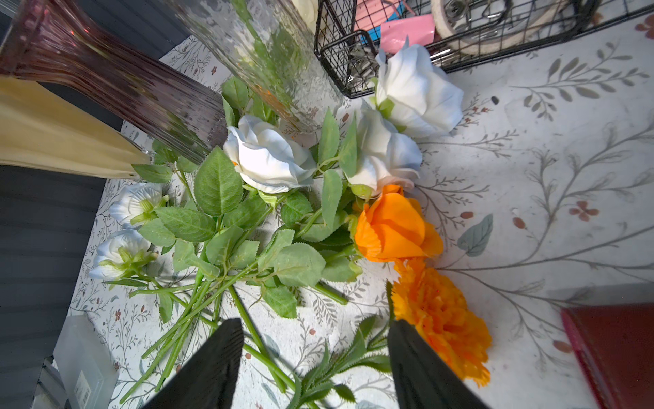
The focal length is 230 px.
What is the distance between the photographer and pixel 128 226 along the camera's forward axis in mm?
377

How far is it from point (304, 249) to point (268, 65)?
0.485ft

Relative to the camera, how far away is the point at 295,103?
0.233 meters

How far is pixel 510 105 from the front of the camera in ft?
0.597

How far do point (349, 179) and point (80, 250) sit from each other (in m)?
0.762

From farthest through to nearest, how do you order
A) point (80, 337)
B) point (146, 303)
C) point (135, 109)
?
point (80, 337) → point (146, 303) → point (135, 109)

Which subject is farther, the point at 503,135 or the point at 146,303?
the point at 146,303

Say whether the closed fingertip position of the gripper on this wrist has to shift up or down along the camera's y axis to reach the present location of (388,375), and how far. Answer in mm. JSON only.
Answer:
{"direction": "down", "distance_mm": 79}

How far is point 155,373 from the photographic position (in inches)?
12.51

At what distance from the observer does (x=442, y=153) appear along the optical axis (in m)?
0.200

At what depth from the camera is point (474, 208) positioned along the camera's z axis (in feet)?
0.584

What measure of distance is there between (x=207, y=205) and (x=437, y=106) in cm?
20.1

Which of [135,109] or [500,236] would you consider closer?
[500,236]

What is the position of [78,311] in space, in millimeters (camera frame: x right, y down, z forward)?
(-509, 223, 490)

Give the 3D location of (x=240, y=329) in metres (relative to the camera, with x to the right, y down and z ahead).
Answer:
(-0.033, 0.052, 0.098)

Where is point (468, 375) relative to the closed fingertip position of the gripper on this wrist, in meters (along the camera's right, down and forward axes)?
(0.081, 0.038, 0.028)

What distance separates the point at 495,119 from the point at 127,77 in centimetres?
34.8

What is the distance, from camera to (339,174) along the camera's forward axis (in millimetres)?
202

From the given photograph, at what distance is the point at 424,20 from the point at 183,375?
26.7 centimetres

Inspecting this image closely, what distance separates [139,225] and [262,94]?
317mm

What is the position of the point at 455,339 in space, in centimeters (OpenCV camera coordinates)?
(7.8, 7.3, 12.8)

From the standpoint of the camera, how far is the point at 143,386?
32.4cm

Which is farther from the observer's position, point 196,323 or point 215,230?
point 196,323

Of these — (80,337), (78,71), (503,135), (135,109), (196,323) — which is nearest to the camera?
(503,135)

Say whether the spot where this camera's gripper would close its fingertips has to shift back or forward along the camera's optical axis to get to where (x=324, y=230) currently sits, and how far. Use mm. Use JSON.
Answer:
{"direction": "forward", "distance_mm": 101}

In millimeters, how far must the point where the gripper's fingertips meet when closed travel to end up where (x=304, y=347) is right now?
149

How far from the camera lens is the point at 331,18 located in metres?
0.237
